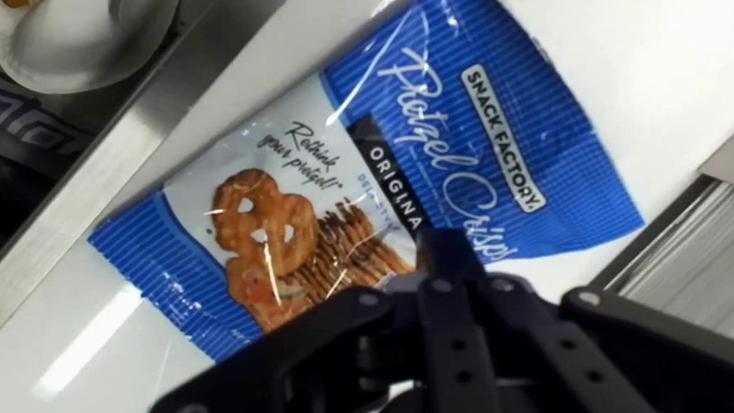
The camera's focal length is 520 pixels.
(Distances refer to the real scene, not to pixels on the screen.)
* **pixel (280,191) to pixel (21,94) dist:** 0.281 m
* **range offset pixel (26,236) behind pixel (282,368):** 0.101 m
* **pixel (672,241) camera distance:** 0.239 m
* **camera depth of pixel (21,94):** 0.365 m
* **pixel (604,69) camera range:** 0.221 m
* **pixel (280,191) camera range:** 0.199 m
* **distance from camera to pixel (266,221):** 0.201 m
